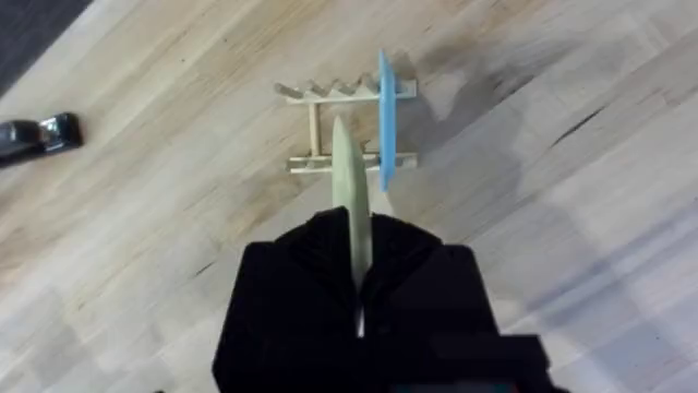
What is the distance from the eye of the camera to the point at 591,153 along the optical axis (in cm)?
35.8

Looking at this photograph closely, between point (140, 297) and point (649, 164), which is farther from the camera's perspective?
point (140, 297)

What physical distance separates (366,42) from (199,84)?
0.612 feet

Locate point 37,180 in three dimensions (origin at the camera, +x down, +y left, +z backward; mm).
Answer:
(-12, 385, -485)

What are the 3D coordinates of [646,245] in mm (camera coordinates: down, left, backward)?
(49, -261, -356)

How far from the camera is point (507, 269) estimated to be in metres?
0.382

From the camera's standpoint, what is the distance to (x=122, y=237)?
46.6 cm

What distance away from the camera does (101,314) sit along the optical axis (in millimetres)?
482

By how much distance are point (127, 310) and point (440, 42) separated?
462mm

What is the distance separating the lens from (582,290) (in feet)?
1.214

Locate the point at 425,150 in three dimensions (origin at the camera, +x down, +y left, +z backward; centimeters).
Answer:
(-3.9, -7.0, -38.7)

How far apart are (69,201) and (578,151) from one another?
0.559m

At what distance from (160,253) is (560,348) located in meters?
0.432

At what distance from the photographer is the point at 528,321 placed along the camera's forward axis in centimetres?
38.2

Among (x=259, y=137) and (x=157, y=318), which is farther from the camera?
(x=157, y=318)

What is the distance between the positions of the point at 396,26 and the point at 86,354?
1.732 feet

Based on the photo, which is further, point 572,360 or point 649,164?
point 572,360

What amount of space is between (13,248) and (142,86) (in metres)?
0.276

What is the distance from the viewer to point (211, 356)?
0.456 m

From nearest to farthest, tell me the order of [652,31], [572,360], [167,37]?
[652,31] < [572,360] < [167,37]

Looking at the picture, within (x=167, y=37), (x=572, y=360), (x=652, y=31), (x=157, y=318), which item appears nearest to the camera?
(x=652, y=31)

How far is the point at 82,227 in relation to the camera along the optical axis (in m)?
0.477

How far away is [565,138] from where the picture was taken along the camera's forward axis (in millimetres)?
361
